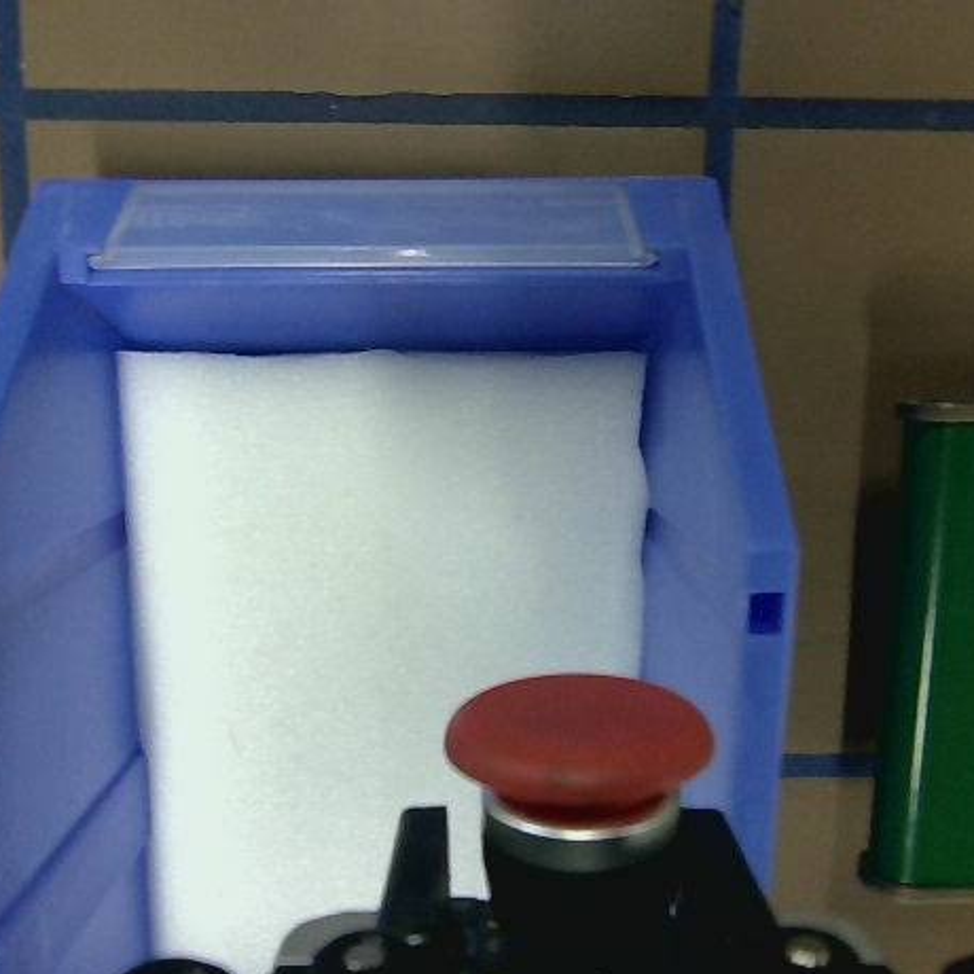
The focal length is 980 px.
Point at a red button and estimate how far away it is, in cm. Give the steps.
Position in the image: (574, 750)
Edges: (447, 748), (712, 748)
Size in the image = 712 - 447 = 265 px
True size ~ 3.6 cm
Depth = focal length * true size / size in the image = 980 * 3.6 / 265 = 13.3 cm
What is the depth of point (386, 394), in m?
0.318
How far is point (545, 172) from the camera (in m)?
0.336
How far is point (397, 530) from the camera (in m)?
0.325
